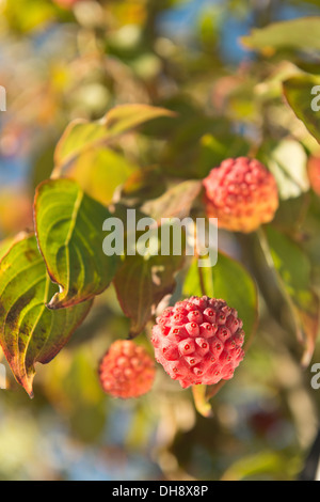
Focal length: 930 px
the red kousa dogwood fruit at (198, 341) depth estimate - 222 mm.
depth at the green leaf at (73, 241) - 241 mm.
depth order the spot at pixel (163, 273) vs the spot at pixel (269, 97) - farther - The spot at pixel (269, 97).
